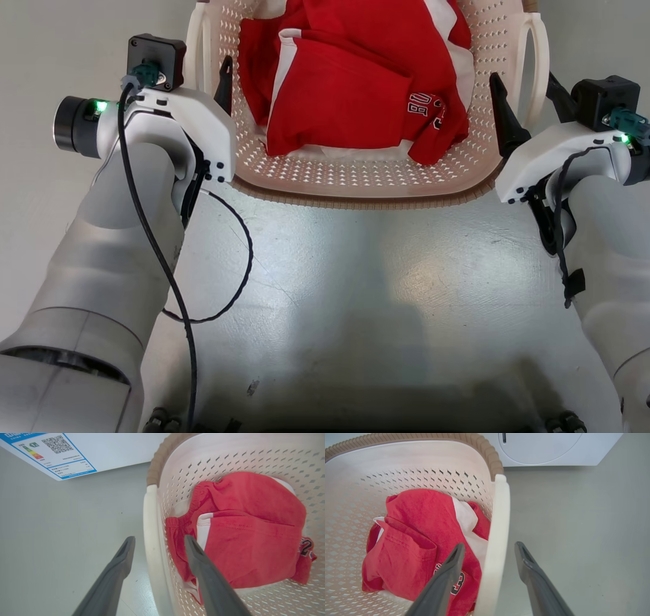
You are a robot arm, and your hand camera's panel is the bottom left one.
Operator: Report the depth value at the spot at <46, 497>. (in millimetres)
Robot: 254 millimetres
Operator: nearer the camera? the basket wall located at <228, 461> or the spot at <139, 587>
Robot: the basket wall located at <228, 461>
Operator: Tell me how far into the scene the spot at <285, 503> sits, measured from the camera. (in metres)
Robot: 0.174 metres
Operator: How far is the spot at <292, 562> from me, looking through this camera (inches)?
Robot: 6.5 inches
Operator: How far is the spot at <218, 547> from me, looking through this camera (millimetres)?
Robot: 171 millimetres
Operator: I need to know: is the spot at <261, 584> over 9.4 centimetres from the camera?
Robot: yep
